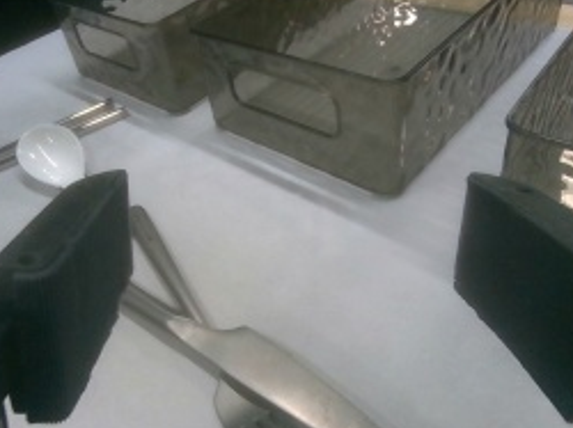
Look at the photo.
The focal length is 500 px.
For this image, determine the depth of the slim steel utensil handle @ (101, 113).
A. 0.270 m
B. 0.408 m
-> B
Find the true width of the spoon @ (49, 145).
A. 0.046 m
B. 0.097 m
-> A
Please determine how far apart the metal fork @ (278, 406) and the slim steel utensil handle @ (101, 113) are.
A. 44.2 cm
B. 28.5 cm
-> B
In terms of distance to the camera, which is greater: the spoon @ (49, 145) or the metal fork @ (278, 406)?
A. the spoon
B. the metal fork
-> A
